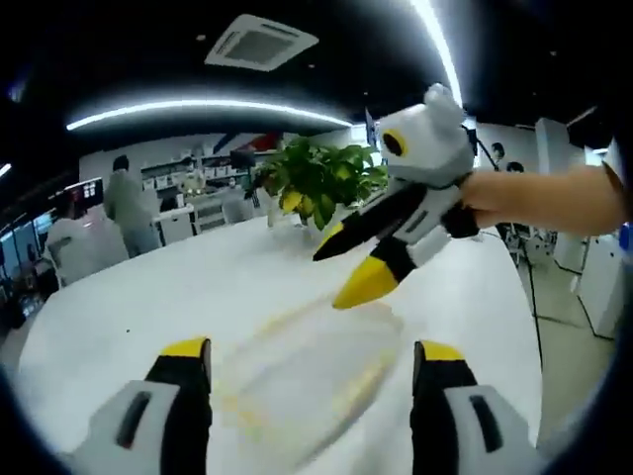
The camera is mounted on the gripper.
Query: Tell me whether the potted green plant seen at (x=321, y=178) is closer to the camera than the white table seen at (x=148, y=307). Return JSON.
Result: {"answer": false}
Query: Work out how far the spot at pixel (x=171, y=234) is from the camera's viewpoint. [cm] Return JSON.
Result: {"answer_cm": 224.4}
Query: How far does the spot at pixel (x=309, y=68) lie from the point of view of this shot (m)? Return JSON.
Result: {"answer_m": 2.613}
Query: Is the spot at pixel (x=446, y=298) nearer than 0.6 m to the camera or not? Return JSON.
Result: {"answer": true}
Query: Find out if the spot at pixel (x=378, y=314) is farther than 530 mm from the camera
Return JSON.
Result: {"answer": false}
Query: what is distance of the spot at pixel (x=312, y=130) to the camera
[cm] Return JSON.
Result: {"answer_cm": 604.9}
